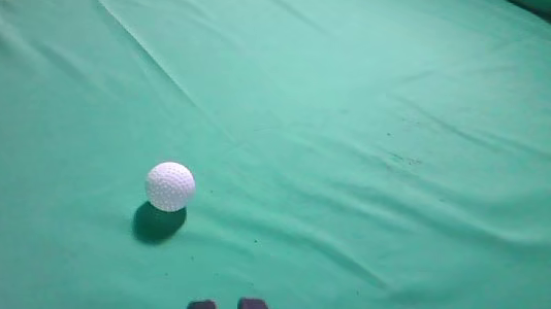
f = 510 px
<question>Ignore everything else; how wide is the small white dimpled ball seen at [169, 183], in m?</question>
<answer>0.04 m.</answer>
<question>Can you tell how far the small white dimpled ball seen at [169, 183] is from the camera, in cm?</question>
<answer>39 cm.</answer>
